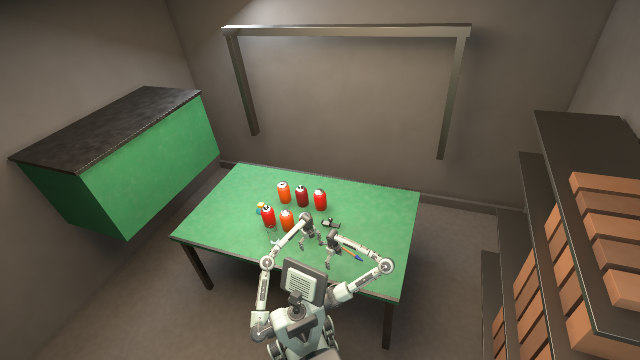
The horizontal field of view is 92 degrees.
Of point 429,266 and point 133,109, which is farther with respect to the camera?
point 429,266

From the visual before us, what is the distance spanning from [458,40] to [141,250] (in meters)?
3.620

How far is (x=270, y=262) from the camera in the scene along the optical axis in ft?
5.605

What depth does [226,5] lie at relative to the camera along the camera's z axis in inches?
118.53

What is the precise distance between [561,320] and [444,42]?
2.138 meters

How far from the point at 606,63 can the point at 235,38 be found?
2873 mm

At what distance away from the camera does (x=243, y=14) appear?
9.861 feet

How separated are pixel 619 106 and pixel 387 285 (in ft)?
5.591

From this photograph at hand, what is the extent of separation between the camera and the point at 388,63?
2803 millimetres

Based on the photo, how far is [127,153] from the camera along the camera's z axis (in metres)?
2.315

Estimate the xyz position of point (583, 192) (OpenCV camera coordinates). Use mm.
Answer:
(1059, 50, 1250)

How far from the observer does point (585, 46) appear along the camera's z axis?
2237 millimetres

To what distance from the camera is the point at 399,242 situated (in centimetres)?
218.5

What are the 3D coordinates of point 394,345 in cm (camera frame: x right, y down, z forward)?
(57.4, 127.4, 239.5)

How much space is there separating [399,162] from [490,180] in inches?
36.13

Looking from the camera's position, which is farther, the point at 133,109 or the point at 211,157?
the point at 211,157

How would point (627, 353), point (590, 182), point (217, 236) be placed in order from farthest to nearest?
point (217, 236)
point (590, 182)
point (627, 353)

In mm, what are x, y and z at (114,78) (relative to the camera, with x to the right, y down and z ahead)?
(-1889, -933, 2860)

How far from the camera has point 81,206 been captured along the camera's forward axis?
7.627 ft

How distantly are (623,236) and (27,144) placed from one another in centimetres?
350.2

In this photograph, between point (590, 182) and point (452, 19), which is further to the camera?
point (452, 19)

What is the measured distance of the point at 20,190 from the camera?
2.332 m

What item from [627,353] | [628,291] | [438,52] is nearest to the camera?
[628,291]
